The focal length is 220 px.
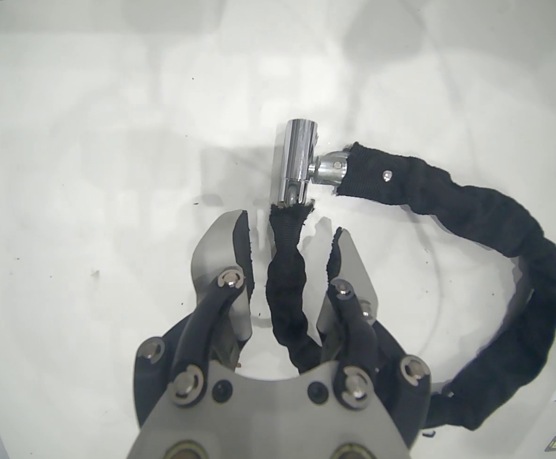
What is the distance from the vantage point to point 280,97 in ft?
0.47

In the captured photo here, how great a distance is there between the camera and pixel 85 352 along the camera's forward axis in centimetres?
18.8

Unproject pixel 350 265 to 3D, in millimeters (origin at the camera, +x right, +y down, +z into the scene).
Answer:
(33, 16, 102)

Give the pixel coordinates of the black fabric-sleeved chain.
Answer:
(500, 222)

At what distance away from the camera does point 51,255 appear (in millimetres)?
172

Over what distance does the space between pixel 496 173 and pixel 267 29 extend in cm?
17.4

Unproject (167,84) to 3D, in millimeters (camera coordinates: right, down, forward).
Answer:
(-74, -97, 144)

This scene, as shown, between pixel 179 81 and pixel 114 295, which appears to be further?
pixel 114 295

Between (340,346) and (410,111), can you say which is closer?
(340,346)

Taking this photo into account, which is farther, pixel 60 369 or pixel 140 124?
pixel 60 369

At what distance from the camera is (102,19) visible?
138 millimetres

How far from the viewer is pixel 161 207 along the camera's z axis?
6.28 inches

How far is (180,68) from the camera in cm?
14.2

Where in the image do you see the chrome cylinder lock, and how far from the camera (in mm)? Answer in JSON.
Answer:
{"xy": [295, 160], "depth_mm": 134}

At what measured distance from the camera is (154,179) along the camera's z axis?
15.6 centimetres

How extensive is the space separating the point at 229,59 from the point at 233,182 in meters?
0.08

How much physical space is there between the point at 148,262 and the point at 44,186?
0.341ft

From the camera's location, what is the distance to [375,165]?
0.448 ft

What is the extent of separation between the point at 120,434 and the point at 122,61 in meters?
0.34
